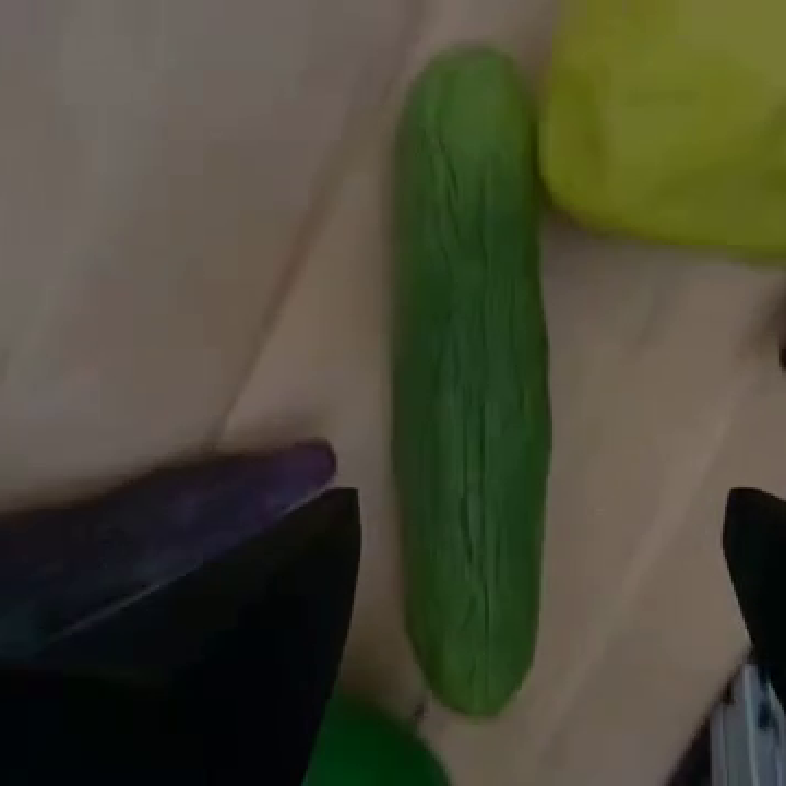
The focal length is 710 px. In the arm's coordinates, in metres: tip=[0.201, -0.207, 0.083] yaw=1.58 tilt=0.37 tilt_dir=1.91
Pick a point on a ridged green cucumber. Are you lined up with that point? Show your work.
Ridged green cucumber: pixel (472, 372)
Where the gripper would land: (440, 424)
Gap right in the image ≈ 0.007 m
Gap up in the image ≈ 0.013 m
Image right, in the arm's axes = (cos(yaw), sin(yaw)) = (cos(1.58), sin(1.58)) = (-0.009, 1.000)
Image up, in the arm's axes = (-sin(yaw), cos(yaw)) = (-1.000, -0.009)
Move = gap right * image right + gap up * image up = 0.007 * (-0.009, 1.000) + 0.013 * (-1.000, -0.009) = (-0.013, 0.007) m
Goal = tip + move = (0.201, -0.207) + (-0.013, 0.007) = (0.188, -0.200) m
Distance to move = sqrt((-0.013)^2 + 0.007^2) = 0.015 m
Lined up (within 0.02 m)? 0.015 < 0.02, so yes
